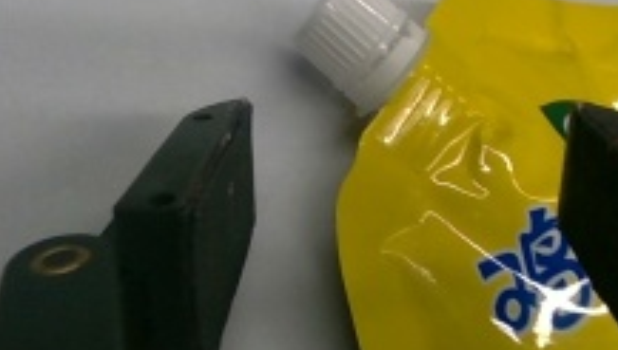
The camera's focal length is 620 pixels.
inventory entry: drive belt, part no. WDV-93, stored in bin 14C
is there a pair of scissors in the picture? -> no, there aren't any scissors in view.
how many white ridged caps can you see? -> just one
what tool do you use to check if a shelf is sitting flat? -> a spirit level
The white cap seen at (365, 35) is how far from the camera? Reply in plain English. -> Seen from the camera, the white cap seen at (365, 35) lies at a depth of 11.8 centimeters.
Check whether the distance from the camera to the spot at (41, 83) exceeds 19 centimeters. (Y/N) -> N.
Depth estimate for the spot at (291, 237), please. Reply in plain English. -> The camera sees the spot at (291, 237) at a depth of 12.1 centimeters.
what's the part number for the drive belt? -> the drive belt's part number is WDV-93.
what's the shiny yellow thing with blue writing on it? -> it's a plastic pouch with a screw-top spout.
